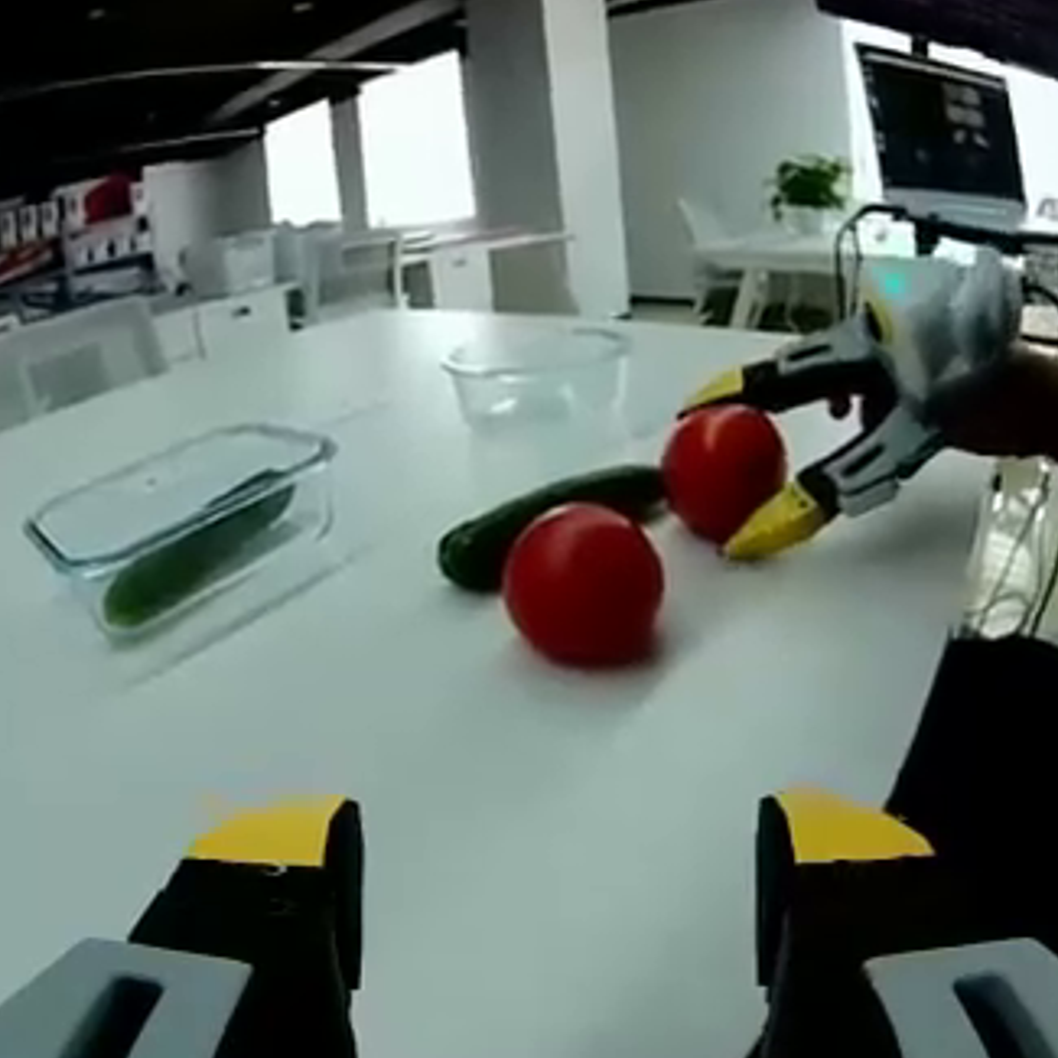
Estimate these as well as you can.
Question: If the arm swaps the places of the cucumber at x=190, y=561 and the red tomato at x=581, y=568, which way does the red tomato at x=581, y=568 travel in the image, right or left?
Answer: Left

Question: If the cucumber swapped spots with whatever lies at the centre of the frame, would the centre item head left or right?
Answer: Left

